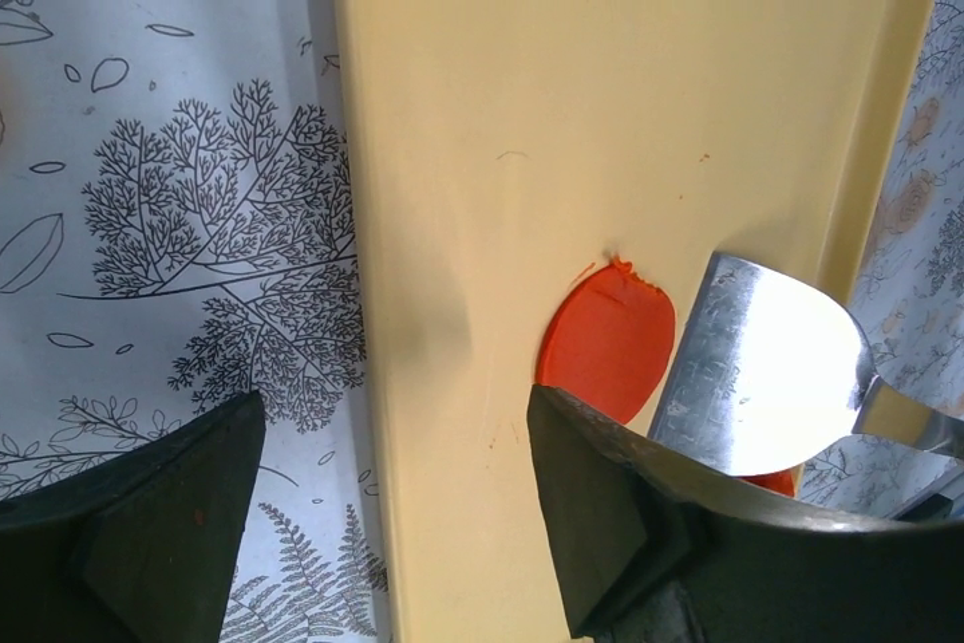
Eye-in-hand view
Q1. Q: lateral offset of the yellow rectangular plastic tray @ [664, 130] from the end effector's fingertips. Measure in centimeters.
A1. right: 8.5cm

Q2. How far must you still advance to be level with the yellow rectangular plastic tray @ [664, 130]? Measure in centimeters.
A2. 8.2cm

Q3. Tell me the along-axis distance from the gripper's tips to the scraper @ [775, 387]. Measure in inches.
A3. 1.6in

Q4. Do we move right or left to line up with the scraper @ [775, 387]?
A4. right

